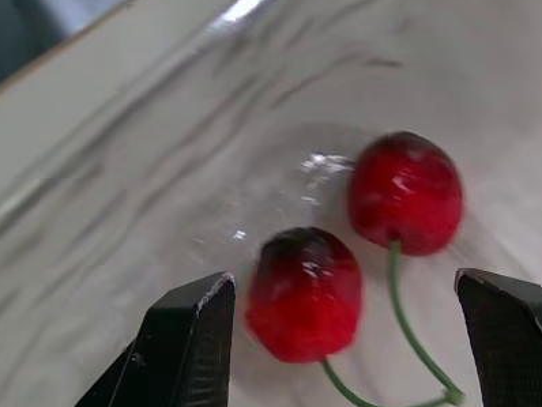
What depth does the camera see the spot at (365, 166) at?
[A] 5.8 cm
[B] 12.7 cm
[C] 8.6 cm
B
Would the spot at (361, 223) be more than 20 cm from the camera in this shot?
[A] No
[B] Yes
A
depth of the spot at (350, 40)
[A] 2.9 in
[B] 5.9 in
B
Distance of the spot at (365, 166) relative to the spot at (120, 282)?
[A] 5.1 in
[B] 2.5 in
B
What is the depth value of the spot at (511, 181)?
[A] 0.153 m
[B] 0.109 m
A
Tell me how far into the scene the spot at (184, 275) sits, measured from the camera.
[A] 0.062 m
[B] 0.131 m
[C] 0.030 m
B
